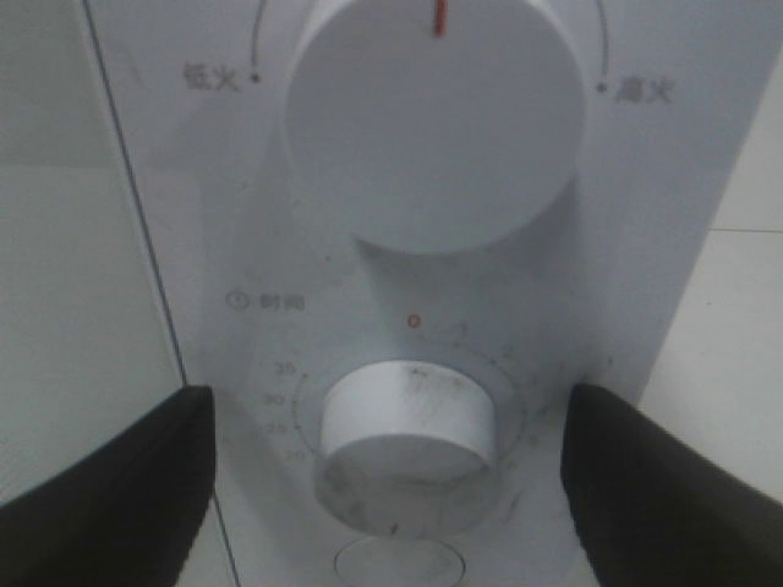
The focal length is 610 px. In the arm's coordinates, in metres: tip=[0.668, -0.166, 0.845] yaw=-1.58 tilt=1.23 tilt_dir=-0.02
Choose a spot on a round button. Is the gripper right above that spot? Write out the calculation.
Round button: pixel (433, 127)
Spot straight below the gripper: (392, 428)
Offset right in the image ≈ 0.001 m
Offset up in the image ≈ -0.005 m (measured parallel to the ground, though from here the point appears above the landing spot)
Image right, in the arm's axes = (cos(yaw), sin(yaw)) = (cos(-1.58), sin(-1.58)) = (-0.009, -1.000)
Image up, in the arm's axes = (-sin(yaw), cos(yaw)) = (1.000, -0.009)
Move = offset right × image right + offset up × image up = 0.001 × (-0.009, -1.000) + (-0.005) × (1.000, -0.009) = (-0.005, -0.001) m
New position = tip + move = (0.668, -0.166) + (-0.005, -0.001) = (0.663, -0.167) m
Distance to move = √((-0.005)² + (-0.001)²) = 0.005 m
Lined up (within 0.02 m)? 0.005 < 0.02, so yes
